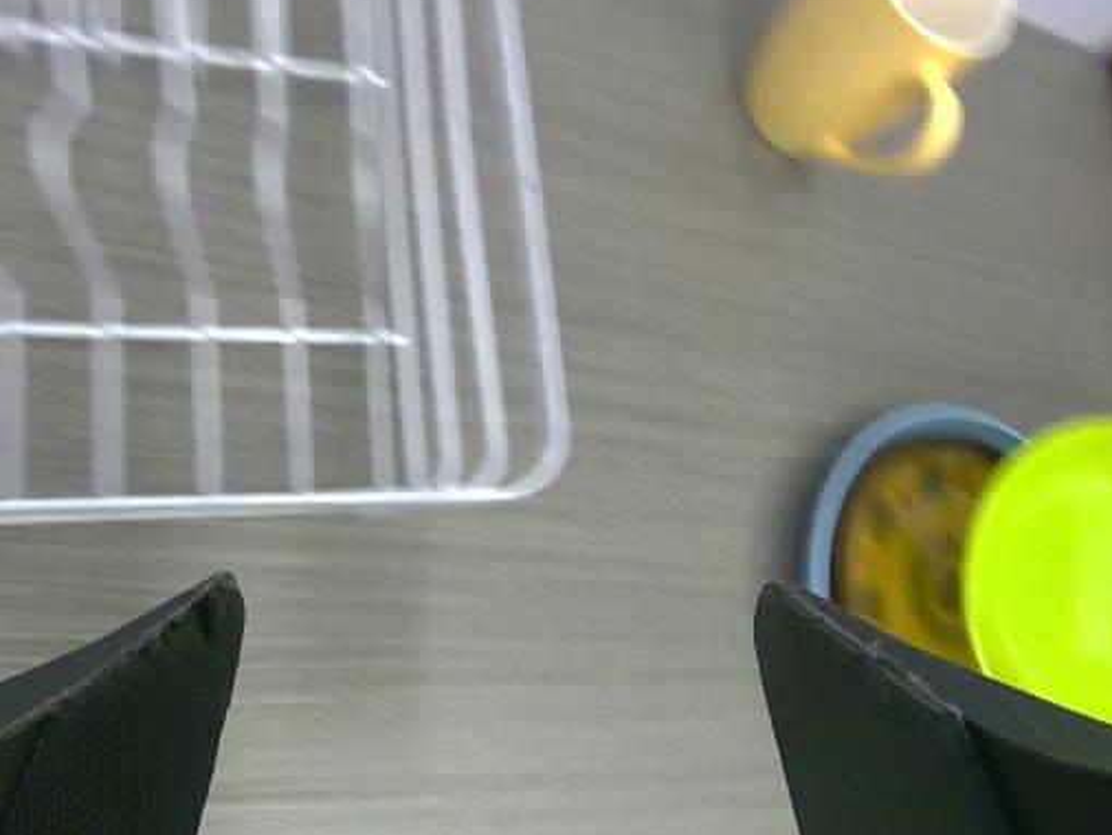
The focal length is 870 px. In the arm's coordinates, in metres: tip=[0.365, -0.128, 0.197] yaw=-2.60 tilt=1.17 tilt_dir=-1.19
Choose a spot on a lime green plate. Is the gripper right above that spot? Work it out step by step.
Lime green plate: pixel (1099, 535)
Where the gripper would land: (331, 670)
Error right in the image ~ 0.309 m
Error up in the image ~ 0.057 m
Image right, in the arm's axes = (cos(yaw), sin(yaw)) = (cos(-2.60), sin(-2.60)) = (-0.857, -0.516)
Image up, in the arm's axes = (-sin(yaw), cos(yaw)) = (0.516, -0.857)
Move = error right * image right + error up * image up = 0.309 * (-0.857, -0.516) + 0.057 * (0.516, -0.857) = (-0.235, -0.208) m
New position = tip + move = (0.365, -0.128) + (-0.235, -0.208) = (0.130, -0.336) m
Length of the move = sqrt((-0.235)**2 + (-0.208)**2) = 0.314 m
Lined up (within 0.02 m)? 0.314 >= 0.02, so no
